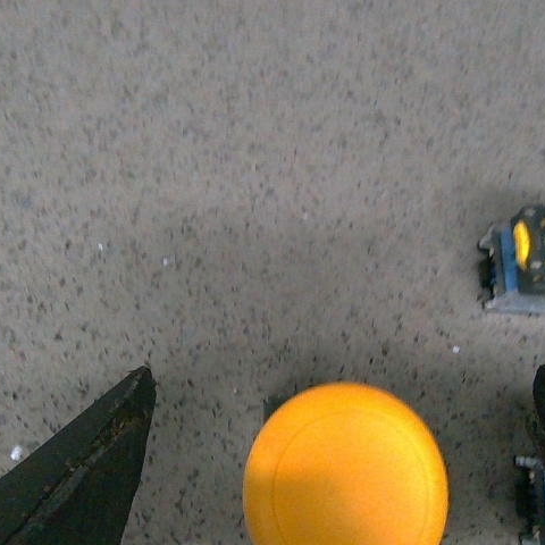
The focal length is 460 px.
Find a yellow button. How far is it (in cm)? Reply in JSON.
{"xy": [345, 468], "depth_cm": 8.2}
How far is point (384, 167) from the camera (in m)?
0.190
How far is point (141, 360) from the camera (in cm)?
15.4
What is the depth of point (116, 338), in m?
0.156
